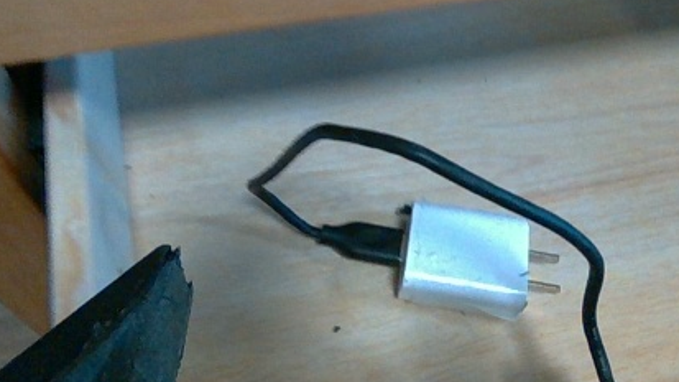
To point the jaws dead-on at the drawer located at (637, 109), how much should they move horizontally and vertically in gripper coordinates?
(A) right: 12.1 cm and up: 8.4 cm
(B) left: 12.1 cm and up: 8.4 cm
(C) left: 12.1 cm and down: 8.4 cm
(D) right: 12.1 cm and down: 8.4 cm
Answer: D
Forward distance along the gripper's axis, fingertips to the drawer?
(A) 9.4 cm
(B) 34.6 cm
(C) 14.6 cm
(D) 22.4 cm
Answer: D
